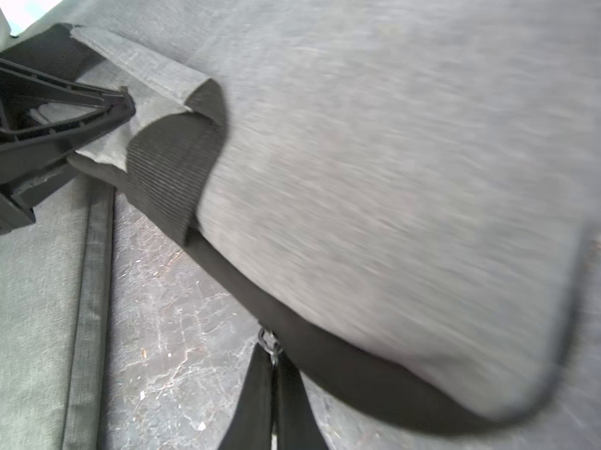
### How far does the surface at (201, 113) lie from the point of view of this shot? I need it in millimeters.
The surface at (201, 113) sits about 109 mm away.

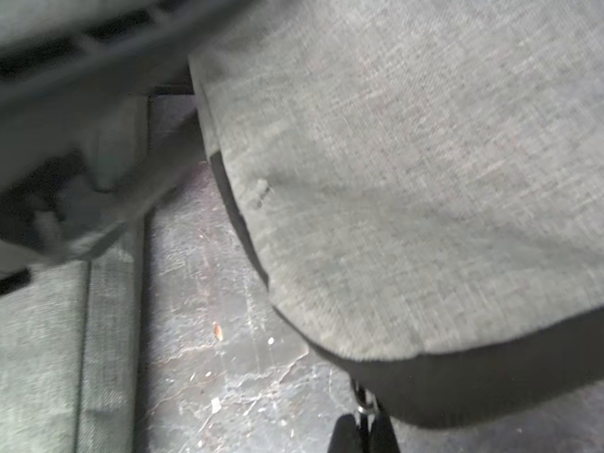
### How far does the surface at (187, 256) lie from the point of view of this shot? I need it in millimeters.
The surface at (187, 256) sits about 176 mm away.

